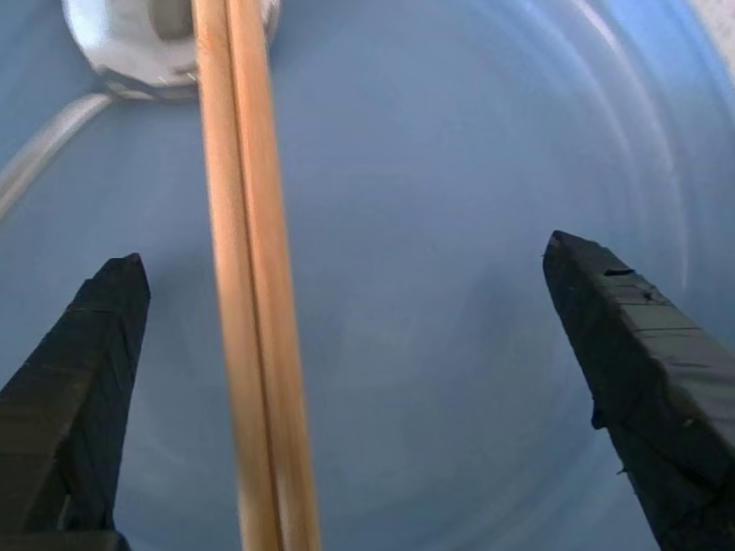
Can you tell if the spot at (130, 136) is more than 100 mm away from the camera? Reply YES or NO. YES.
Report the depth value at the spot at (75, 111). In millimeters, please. Approximately 151 mm.
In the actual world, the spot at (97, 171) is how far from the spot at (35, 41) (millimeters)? 40 mm or so.
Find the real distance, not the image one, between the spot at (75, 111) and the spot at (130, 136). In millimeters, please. Somewhere around 18 mm.
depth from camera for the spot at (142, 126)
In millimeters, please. 154 mm from the camera.
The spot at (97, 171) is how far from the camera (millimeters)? I'd estimate 150 mm.
